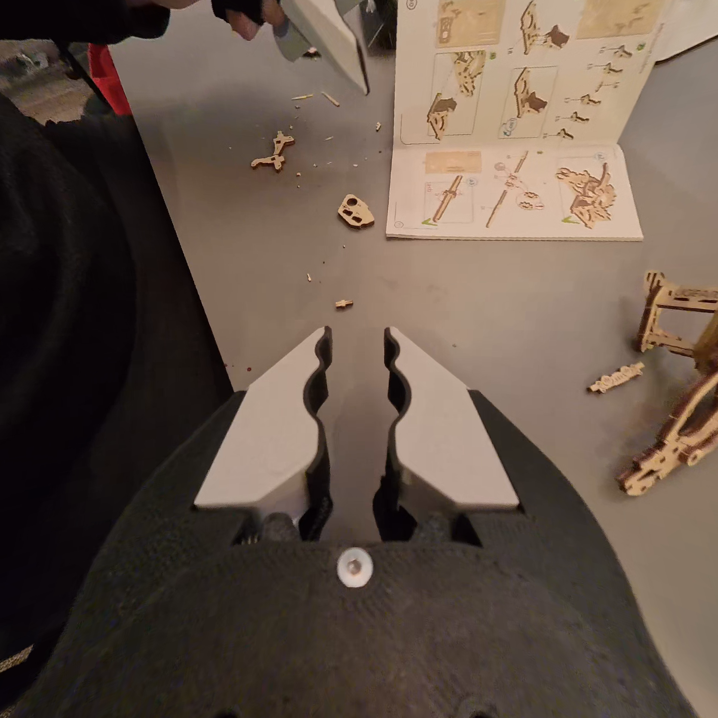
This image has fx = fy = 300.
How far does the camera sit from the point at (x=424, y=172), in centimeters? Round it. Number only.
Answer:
23
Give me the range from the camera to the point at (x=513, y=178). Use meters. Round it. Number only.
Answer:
0.22
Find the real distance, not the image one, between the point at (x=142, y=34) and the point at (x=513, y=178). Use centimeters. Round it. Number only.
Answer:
31
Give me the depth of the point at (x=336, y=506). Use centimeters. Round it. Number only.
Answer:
16
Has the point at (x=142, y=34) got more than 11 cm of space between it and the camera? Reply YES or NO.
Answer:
YES
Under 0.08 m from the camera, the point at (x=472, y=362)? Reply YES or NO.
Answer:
NO
